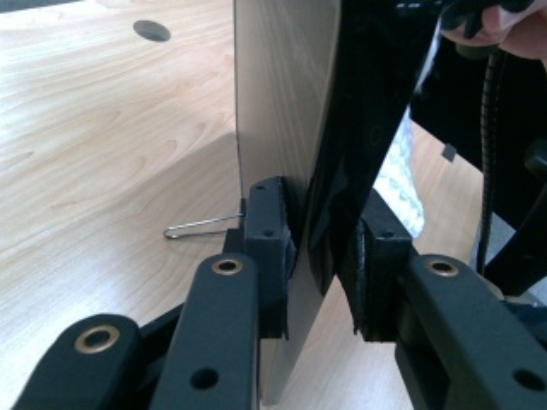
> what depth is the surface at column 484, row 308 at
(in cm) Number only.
6.2
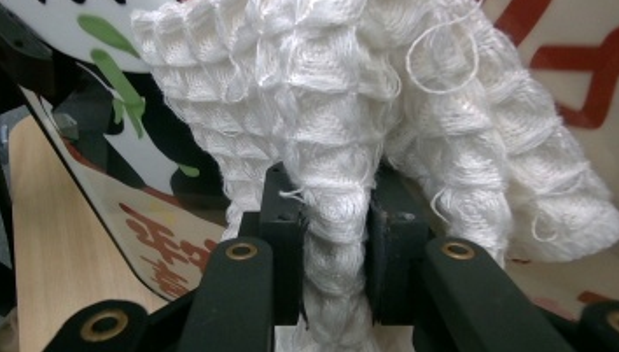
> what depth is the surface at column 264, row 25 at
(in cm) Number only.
7.4
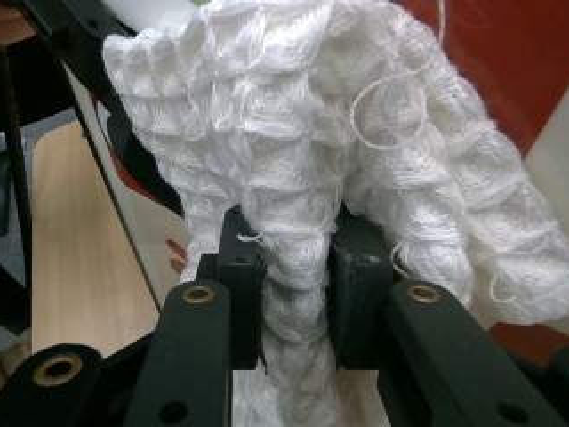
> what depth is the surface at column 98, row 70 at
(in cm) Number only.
11.9
